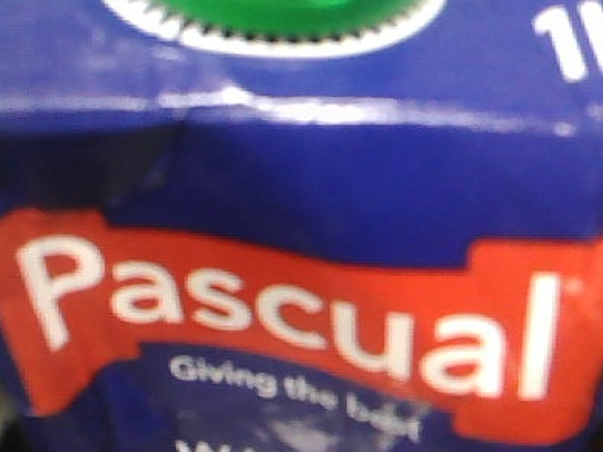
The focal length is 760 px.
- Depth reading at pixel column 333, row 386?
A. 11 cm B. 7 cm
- B.
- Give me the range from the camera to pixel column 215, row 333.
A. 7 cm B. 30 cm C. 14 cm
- A.
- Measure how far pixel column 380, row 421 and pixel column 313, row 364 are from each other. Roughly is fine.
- 1 cm
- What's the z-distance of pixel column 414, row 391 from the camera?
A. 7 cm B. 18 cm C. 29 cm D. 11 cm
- A.
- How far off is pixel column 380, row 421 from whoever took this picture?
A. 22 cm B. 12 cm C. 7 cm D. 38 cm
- C.
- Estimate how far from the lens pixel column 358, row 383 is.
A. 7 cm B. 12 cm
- A.
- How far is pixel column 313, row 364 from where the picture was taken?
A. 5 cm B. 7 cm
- B.
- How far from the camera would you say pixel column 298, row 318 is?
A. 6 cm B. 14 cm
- A.
